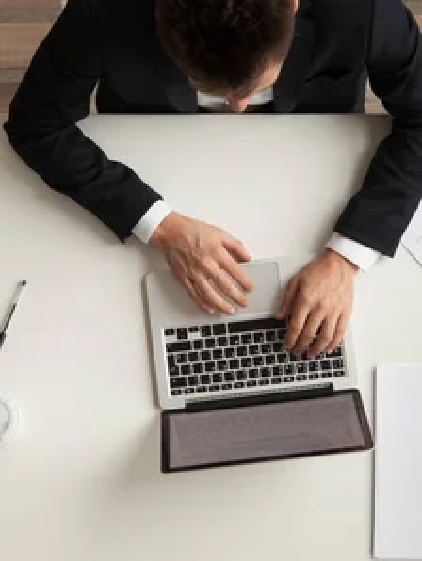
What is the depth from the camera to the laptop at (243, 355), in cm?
131.2
